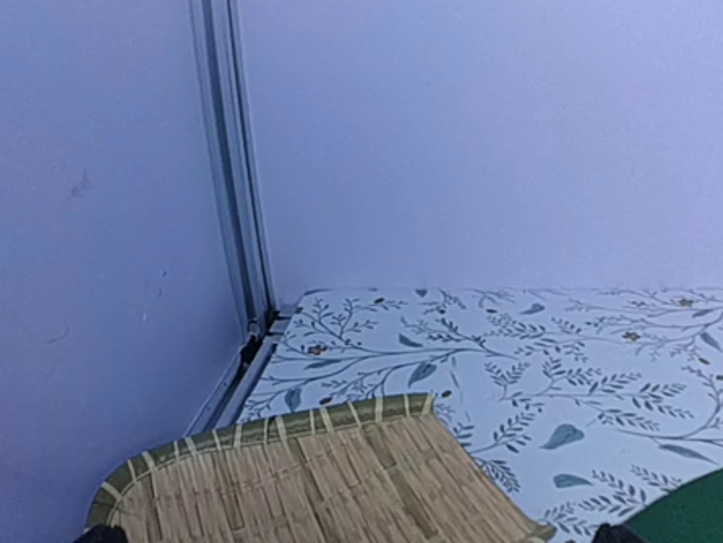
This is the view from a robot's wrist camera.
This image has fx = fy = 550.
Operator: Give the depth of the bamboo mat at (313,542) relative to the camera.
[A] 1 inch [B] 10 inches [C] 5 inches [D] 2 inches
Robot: B
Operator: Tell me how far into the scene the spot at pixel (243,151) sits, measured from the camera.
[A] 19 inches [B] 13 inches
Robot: A
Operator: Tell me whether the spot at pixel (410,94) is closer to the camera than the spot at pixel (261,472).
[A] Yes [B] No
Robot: B
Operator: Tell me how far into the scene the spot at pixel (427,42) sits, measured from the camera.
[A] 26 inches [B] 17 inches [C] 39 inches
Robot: B
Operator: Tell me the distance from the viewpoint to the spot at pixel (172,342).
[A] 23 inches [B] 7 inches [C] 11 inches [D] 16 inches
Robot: D
